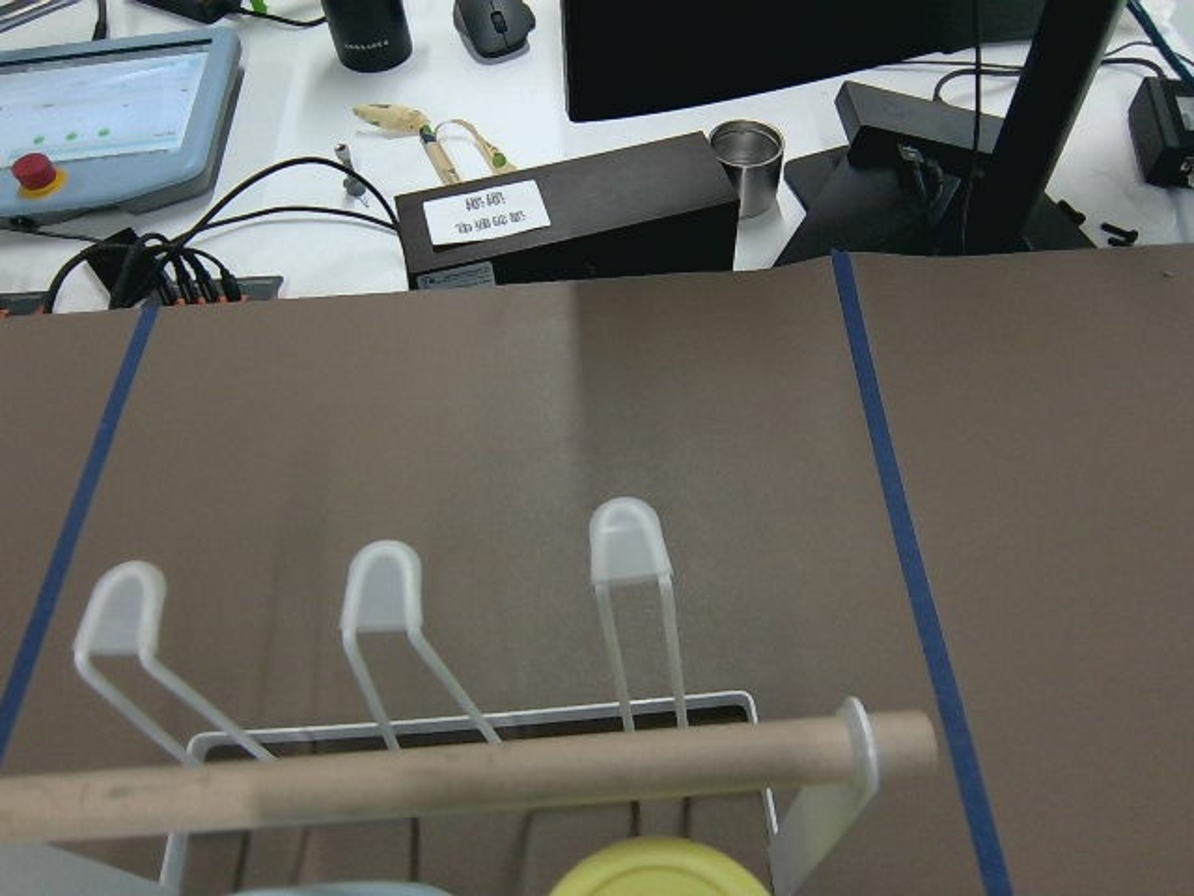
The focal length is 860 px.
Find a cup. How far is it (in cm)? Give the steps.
Location: (749, 148)
Opposite edges: (738, 119), (772, 206)
Span in the image = √((772 - 738)² + (206 - 119)²) = 93 px
Actual span ≈ 6.9 cm
Distance from the camera = focal length · actual span / span in the image = 860 · 6.9 / 93 = 63.8 cm
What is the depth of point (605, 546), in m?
0.23
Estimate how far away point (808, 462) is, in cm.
42.3
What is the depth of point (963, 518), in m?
0.40
